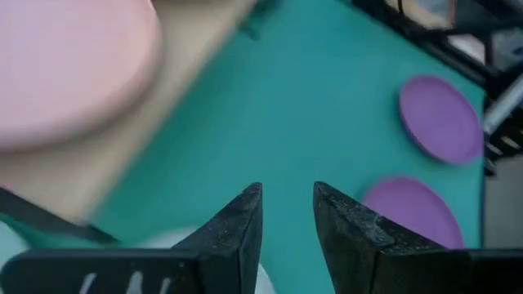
Do I correct left or right to get aligned with the pink plate at (x=80, y=51)? -> Left.
Distance from the jaw tips to the pink plate at (x=80, y=51) along the approach axis? -> Roughly 11.9 centimetres ahead of the tips.
